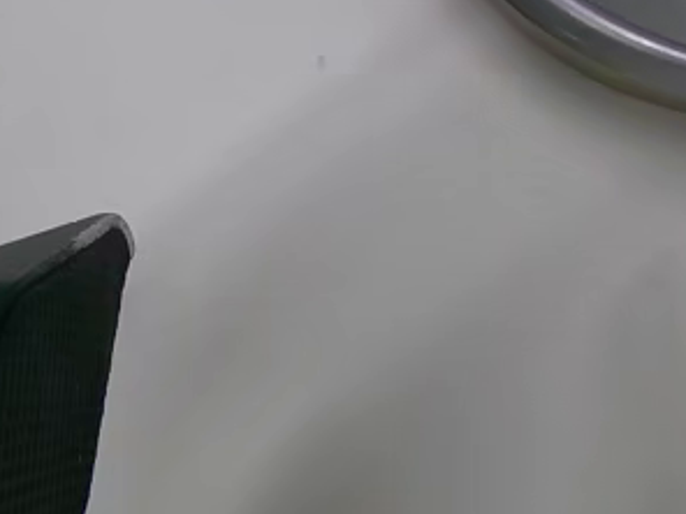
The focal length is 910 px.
(1) How far does point column 263, row 160 lie from the point of view of this shot? Tell me briefly.
Solution: Maybe 153 millimetres.
(2) Quick check: how far is point column 543, row 68 from point column 263, row 207? Tell me briefly.
Solution: That's roughly 54 millimetres.
(3) Could you work out the distance between point column 35, row 248 and point column 666, row 70? Tell me briefly.
Solution: I get 92 millimetres.
(4) Length of the straight line joining point column 263, row 160 and point column 365, row 59? Tell me briefly.
Solution: That's roughly 26 millimetres.
(5) i need the depth for point column 365, row 59
Tell me briefly.
Solution: Point column 365, row 59 sits about 157 millimetres away.
(6) Judging by depth only, is point column 35, row 248 nearer to the viewer than point column 666, row 70?
Solution: yes
